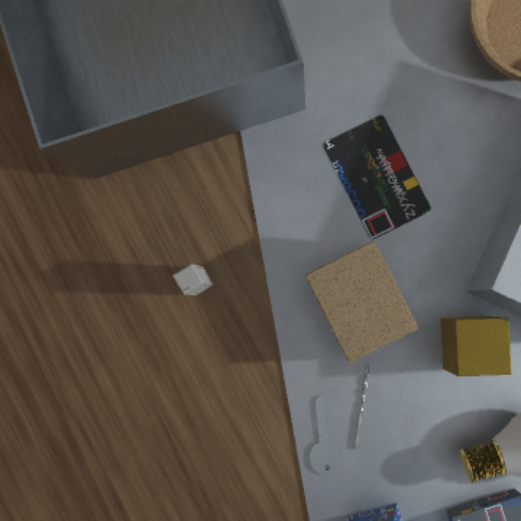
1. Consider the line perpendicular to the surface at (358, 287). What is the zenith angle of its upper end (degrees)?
0 deg.
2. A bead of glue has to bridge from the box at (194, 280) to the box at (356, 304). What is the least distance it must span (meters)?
0.072 metres.
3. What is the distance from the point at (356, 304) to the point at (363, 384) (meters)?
0.076 metres.
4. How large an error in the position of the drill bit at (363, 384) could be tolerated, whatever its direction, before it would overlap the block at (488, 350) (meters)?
0.057 metres.
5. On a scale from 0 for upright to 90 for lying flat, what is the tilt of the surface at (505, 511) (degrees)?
90 deg.
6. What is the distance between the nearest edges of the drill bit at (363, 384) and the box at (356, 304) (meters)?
0.011 metres.
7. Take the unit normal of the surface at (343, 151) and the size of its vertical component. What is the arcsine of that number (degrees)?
90 deg.
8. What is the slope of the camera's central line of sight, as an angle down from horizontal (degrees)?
84 deg.
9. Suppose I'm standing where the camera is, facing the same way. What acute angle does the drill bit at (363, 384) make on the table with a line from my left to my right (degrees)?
81 deg.
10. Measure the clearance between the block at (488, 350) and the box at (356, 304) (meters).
0.024 metres.
